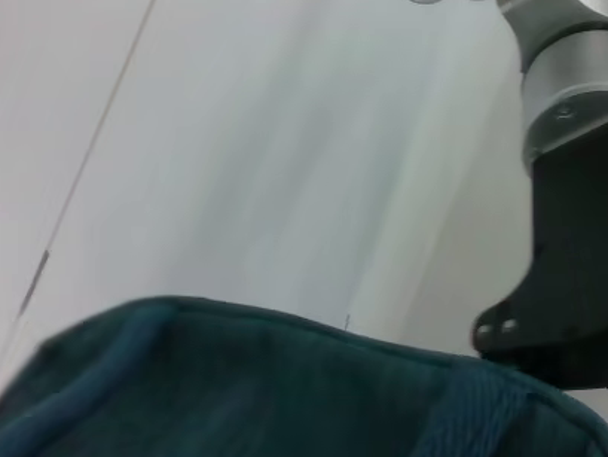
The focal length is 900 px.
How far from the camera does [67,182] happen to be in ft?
2.063

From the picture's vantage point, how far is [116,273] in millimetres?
727

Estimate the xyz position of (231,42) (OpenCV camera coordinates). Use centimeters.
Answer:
(-6.0, -15.3, 74.9)

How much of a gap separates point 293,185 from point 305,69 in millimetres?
140

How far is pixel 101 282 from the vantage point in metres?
0.714

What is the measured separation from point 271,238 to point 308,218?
90 millimetres

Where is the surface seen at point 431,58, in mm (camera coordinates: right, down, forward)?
(177, -236, 1246)

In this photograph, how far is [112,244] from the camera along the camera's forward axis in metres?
0.707

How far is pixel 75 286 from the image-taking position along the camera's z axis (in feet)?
2.241

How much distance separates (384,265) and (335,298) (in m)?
0.190

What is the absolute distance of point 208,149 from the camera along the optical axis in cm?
78.4

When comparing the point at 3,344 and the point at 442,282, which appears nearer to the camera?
the point at 3,344

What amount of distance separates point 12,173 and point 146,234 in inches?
7.02

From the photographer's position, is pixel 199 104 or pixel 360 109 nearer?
pixel 199 104

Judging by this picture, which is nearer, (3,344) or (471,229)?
(3,344)

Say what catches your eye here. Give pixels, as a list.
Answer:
- bag (266, 442)

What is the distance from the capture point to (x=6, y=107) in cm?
55.1

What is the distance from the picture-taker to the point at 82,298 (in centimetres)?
69.9
